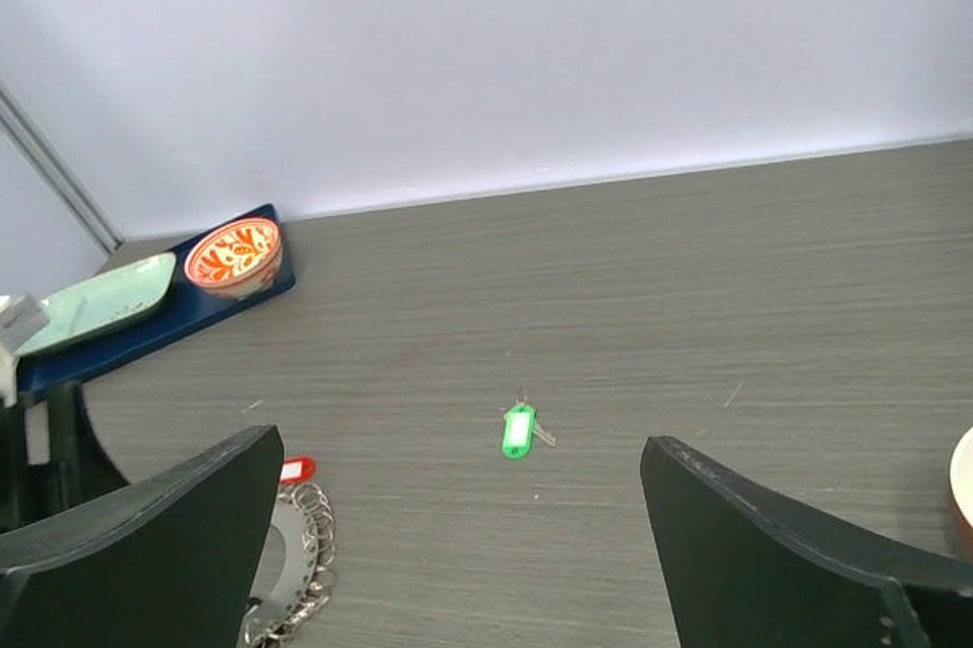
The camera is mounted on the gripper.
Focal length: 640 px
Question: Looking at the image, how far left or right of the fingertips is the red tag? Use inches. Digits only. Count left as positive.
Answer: +5.6

